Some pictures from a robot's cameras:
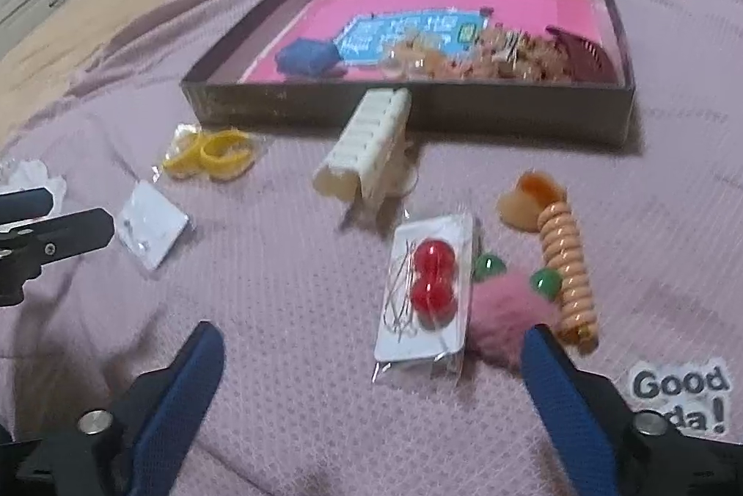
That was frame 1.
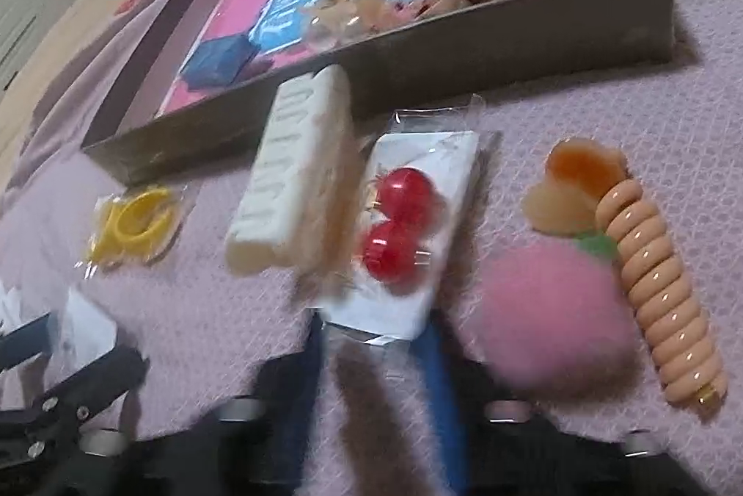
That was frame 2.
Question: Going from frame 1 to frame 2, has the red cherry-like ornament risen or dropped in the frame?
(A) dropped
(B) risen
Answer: (B)

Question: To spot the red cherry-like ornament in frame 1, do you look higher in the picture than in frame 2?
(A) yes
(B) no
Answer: (B)

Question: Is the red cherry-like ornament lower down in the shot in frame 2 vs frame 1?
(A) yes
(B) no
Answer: (B)

